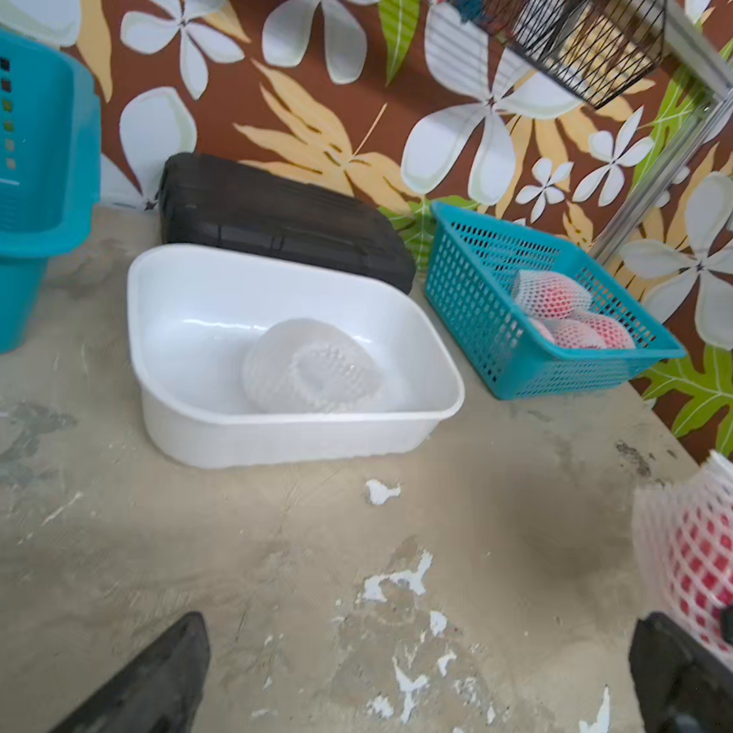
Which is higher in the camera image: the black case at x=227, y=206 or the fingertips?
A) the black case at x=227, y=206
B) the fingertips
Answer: A
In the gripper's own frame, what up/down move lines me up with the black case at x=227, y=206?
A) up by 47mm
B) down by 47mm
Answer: A
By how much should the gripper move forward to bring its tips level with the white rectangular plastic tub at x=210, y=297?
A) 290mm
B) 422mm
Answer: A
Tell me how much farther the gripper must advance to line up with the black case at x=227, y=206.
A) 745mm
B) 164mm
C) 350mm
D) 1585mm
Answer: C
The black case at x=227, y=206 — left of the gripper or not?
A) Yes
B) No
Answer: A
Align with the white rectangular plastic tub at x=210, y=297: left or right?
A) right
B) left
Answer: B
